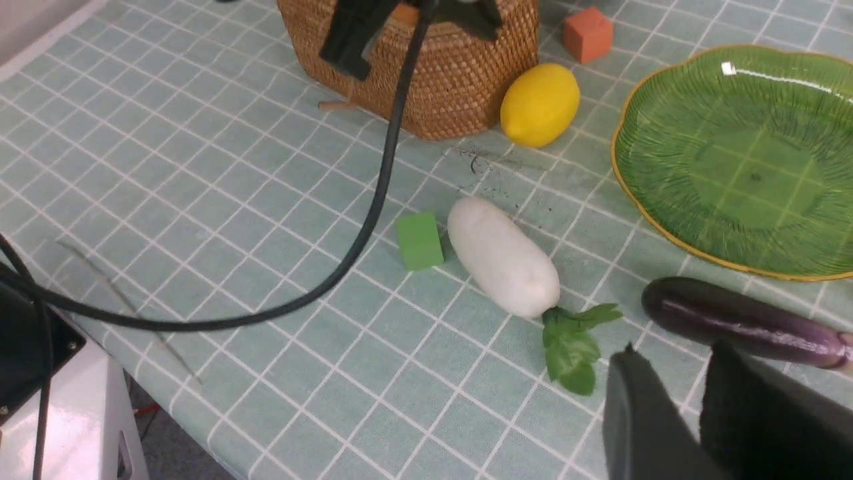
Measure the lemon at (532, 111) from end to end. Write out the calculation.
True span ≈ 8.1 cm
Edges: (508, 137), (571, 73)
Span in pixels = √((571 - 508)² + (137 - 73)²) = 90 px
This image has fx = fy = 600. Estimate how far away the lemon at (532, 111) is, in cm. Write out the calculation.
Distance from the camera = focal length · true span / span in pixels = 600 · 8.1 / 90 = 54.0 cm
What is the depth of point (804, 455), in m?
0.087
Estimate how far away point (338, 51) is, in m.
0.324
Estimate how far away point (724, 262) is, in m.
0.457
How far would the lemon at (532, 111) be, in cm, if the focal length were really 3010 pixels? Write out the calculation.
Distance from the camera = focal length · true span / span in pixels = 3010 · 8.1 / 90 = 270.9 cm
